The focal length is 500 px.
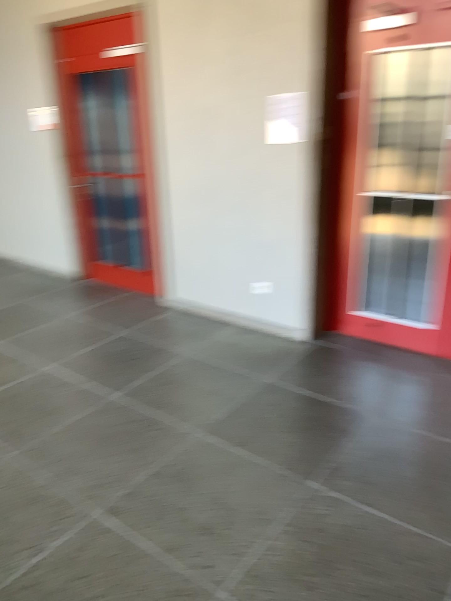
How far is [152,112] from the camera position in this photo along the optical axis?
3.84 metres

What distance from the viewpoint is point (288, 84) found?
3375 millimetres

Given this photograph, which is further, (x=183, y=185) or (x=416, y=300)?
(x=183, y=185)

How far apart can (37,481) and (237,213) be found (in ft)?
7.60

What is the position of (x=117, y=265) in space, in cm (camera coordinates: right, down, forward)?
(-100, -27, 469)

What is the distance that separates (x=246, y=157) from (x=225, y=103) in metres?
0.40

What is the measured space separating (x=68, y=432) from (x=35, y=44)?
3434 millimetres

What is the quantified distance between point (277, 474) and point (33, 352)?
2.18 metres

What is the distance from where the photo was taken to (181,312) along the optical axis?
14.0 ft

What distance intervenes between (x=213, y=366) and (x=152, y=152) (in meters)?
1.78

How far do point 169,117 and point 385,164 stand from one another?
1608mm

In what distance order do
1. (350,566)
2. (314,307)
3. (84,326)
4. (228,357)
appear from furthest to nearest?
1. (84,326)
2. (314,307)
3. (228,357)
4. (350,566)

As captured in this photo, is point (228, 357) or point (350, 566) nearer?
point (350, 566)

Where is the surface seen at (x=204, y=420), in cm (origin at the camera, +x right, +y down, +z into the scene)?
(-11, 70, 278)

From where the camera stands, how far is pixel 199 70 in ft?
11.7

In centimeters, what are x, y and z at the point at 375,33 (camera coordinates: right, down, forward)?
(90, -156, 298)

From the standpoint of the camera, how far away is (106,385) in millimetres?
3180

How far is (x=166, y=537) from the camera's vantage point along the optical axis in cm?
200

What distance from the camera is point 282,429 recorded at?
8.76 feet

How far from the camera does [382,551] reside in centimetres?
191

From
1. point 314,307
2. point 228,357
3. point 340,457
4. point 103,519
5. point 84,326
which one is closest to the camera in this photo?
point 103,519

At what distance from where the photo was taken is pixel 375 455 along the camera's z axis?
2441mm

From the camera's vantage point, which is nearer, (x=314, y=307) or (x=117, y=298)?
(x=314, y=307)
